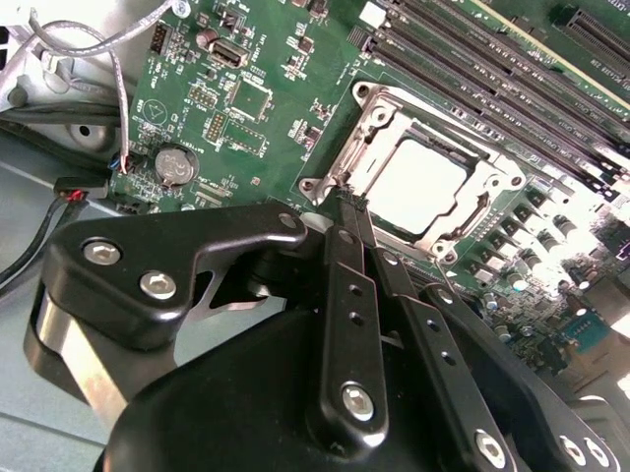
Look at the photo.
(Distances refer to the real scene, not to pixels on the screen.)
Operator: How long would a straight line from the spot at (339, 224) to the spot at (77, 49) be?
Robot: 10.2 centimeters
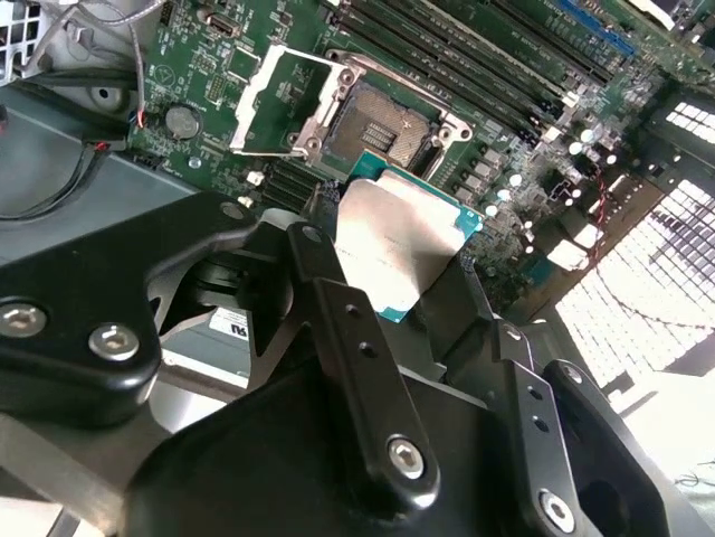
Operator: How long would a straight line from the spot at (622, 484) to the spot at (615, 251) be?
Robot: 23.3 centimeters
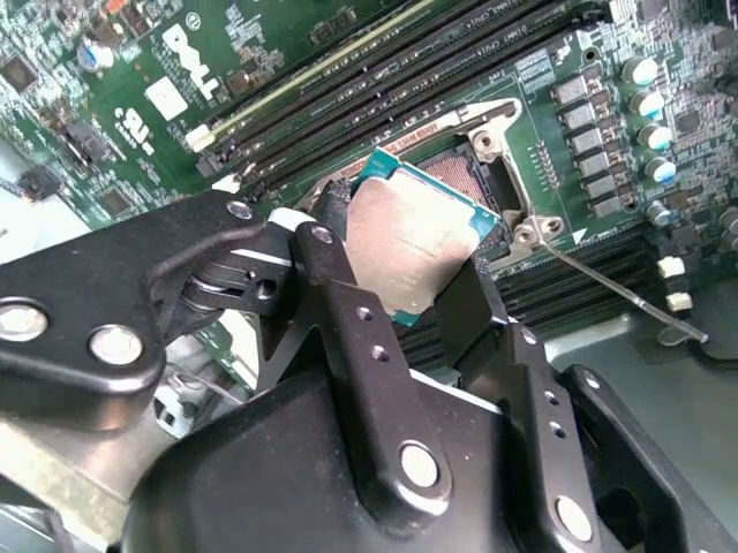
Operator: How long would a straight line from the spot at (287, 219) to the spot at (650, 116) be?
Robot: 13.8 centimeters
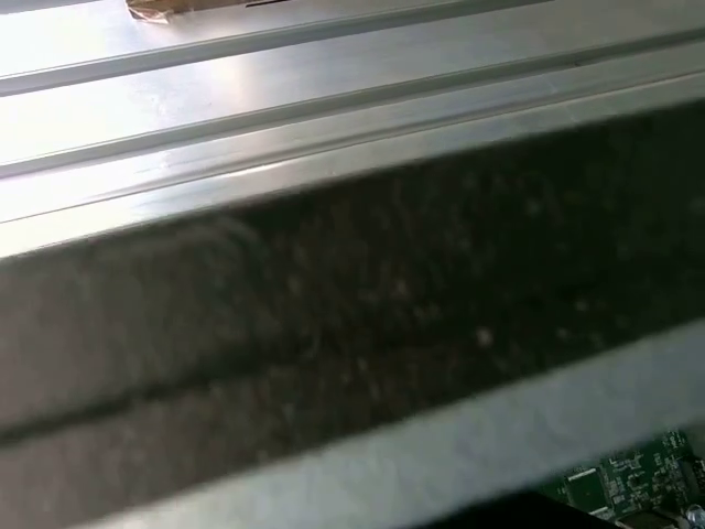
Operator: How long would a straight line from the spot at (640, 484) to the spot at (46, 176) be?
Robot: 28.5 centimeters
